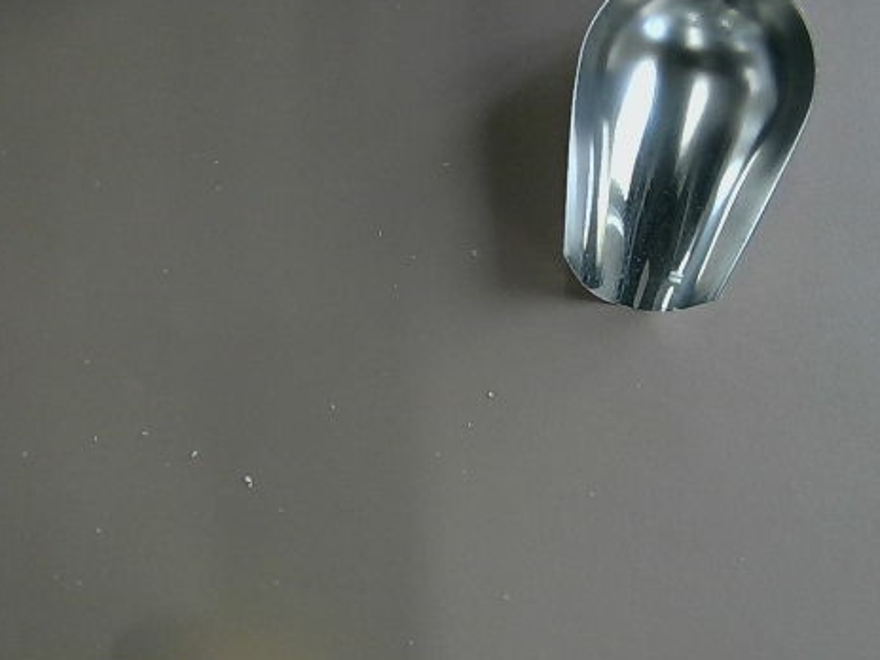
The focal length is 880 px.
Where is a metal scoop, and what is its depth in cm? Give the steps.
Location: (695, 74)
Opposite edges: (586, 36), (813, 68)
Size in pixels = sqrt((813 - 586)**2 + (68 - 36)**2) = 229 px
True size ~ 9.2 cm
Distance from the camera = focal length * true size / size in pixels = 880 * 9.2 / 229 = 35.4 cm
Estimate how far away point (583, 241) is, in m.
0.372
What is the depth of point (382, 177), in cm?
39.7
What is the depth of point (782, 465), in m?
0.379
